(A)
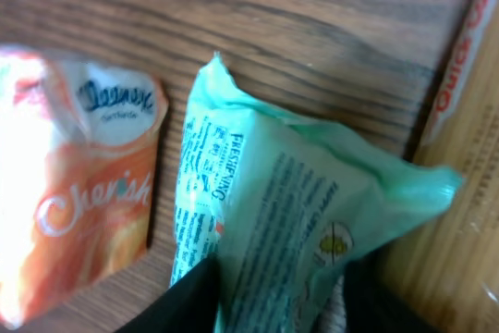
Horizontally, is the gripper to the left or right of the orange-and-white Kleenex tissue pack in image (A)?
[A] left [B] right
B

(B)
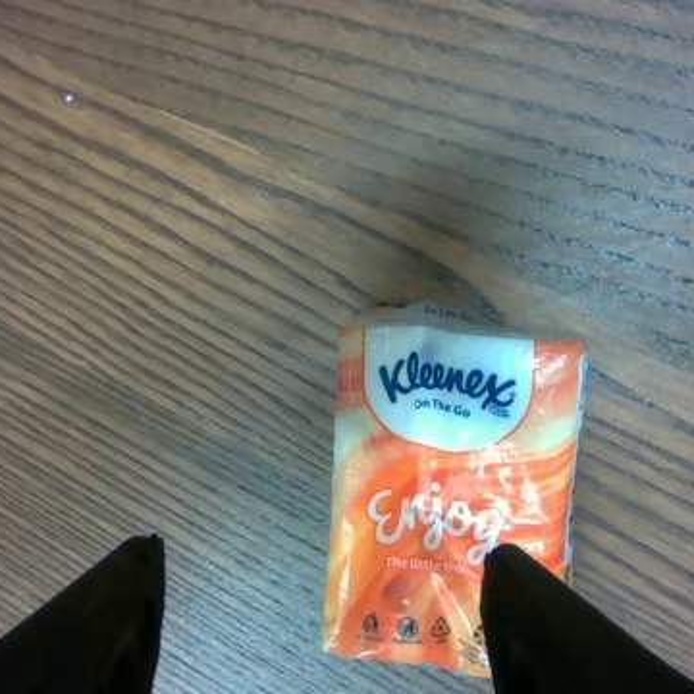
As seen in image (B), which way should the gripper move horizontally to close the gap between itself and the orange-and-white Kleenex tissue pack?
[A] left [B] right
B

